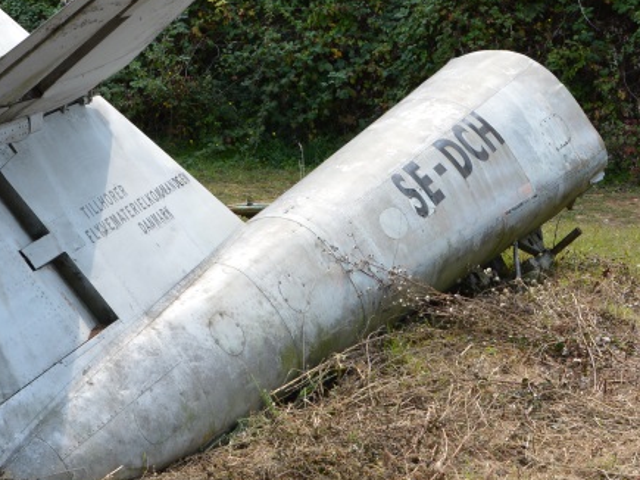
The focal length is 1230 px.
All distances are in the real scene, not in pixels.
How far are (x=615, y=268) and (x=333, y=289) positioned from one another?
2481 millimetres

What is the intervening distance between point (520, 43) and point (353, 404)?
6702 mm

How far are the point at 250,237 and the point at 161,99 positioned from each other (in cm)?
661

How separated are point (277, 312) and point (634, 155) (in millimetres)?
6088

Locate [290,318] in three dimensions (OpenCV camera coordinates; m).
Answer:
(-0.11, 0.27, 4.39)

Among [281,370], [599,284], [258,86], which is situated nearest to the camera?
[281,370]

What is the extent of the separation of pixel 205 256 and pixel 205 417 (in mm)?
717

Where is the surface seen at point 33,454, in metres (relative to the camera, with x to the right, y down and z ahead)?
(-0.85, 0.64, 3.66)

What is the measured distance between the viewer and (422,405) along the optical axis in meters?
4.44

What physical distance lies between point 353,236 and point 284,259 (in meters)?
0.38

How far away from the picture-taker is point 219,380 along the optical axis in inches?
161

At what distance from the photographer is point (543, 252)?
6.44 meters

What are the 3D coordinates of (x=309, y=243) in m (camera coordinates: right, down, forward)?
(-0.04, 0.01, 4.60)

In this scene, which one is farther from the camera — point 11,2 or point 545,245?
point 11,2

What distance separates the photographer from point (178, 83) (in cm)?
1099

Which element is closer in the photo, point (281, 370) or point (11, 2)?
point (281, 370)

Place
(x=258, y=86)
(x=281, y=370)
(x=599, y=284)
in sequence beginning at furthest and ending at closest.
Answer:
1. (x=258, y=86)
2. (x=599, y=284)
3. (x=281, y=370)

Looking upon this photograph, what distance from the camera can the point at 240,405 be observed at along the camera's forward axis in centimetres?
418

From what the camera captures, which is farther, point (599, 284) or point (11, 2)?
point (11, 2)

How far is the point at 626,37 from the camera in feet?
34.1

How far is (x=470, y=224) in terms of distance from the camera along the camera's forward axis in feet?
17.4

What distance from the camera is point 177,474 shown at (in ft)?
12.7

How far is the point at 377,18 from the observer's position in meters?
10.8
